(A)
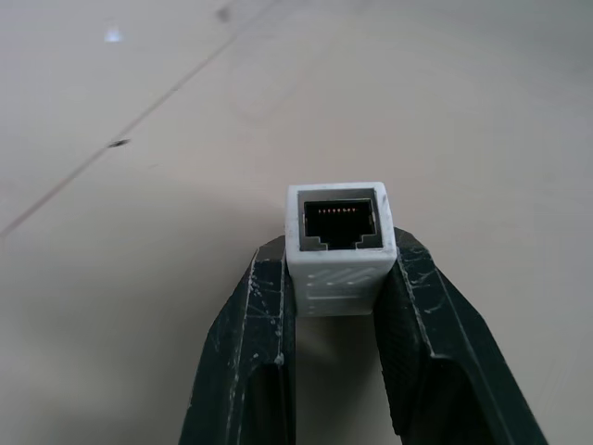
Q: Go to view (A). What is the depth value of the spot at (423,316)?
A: 6 cm.
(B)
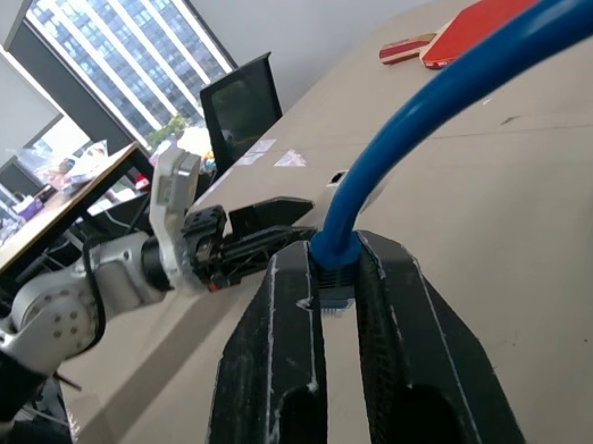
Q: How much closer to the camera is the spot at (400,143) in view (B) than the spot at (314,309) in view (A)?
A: 2 cm.
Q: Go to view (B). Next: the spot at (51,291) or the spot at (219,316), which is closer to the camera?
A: The spot at (51,291).
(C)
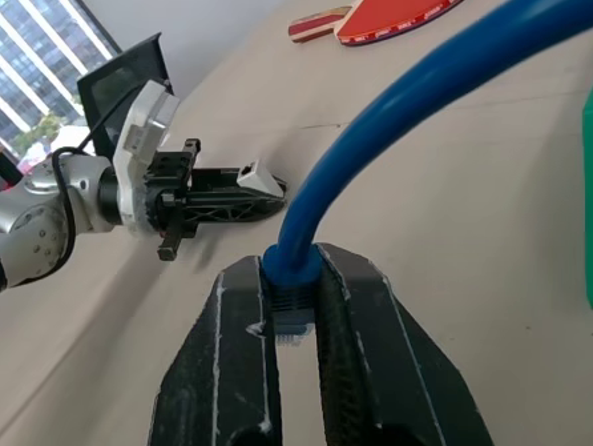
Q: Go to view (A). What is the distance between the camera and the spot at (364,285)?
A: 8 cm.
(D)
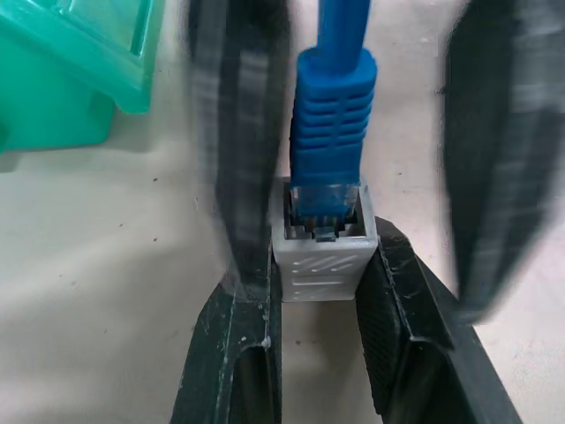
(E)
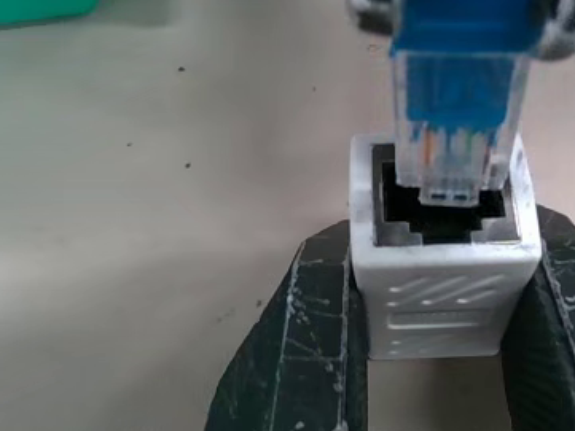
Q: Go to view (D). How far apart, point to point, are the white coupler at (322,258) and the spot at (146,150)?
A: 8 cm.
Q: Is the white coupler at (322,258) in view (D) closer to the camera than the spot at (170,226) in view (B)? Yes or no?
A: Yes.
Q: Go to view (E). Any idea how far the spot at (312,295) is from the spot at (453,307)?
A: 2 cm.
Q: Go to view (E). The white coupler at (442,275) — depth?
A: 7 cm.
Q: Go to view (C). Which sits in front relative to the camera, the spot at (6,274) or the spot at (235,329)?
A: The spot at (235,329).
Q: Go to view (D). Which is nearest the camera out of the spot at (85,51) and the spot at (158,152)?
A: The spot at (85,51).
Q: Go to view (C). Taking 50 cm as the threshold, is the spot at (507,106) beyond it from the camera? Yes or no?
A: No.
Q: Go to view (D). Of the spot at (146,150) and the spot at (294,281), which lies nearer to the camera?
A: The spot at (294,281).
